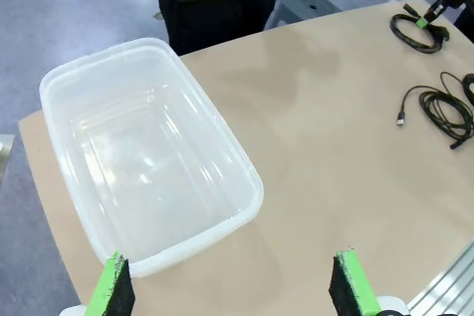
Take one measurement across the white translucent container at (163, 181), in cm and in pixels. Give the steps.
Actual span ≈ 21.0 cm
Edges: (68, 186), (223, 119)
Span in pixels = √((223 - 68)² + (186 - 119)²) = 169 px
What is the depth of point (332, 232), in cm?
53.5
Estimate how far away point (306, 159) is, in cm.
59.6
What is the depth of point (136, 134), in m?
0.566
